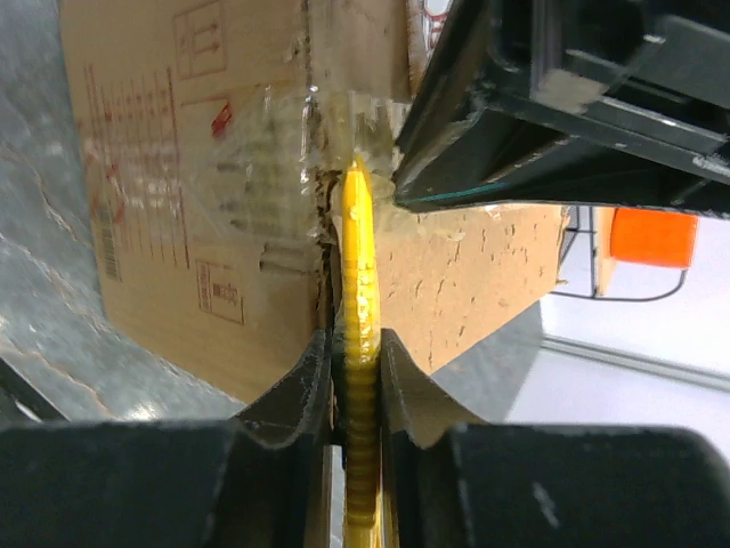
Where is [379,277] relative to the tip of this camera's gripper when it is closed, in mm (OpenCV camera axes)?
(8, -20, 18)

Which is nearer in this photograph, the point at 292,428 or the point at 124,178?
the point at 292,428

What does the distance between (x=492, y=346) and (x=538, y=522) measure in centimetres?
76.1

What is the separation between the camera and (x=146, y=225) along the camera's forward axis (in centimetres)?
20.7

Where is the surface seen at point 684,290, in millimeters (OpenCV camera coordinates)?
(561, 27, 769)

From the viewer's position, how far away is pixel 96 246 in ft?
0.830

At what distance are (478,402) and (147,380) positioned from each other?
580 mm

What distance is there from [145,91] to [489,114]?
0.147 m

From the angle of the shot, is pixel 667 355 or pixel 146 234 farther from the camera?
pixel 667 355

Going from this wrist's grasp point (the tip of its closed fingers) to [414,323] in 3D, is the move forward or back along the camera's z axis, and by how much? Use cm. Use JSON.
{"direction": "forward", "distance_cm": 4.3}

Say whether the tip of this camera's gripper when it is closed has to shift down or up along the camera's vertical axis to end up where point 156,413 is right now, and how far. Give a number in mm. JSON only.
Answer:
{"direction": "down", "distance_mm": 74}

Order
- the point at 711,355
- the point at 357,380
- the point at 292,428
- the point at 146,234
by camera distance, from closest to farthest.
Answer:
the point at 292,428 < the point at 357,380 < the point at 146,234 < the point at 711,355

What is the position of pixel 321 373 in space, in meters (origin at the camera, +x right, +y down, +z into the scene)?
(-0.010, 0.023, 0.102)

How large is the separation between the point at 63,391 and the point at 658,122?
304 mm

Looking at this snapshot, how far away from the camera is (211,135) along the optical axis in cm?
15.9

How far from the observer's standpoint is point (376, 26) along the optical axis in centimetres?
14.3

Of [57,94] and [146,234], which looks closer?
[146,234]

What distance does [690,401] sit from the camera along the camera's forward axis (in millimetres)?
823

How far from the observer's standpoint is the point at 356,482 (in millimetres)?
112

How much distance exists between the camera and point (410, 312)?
187mm

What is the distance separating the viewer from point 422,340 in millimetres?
200

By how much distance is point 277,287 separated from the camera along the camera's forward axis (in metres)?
0.154

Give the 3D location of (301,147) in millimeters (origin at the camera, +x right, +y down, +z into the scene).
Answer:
(-18, -38, 133)

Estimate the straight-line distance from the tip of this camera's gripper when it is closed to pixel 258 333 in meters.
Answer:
0.042

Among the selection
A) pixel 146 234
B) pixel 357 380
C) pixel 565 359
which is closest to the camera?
pixel 357 380

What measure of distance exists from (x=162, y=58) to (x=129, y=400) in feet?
0.707
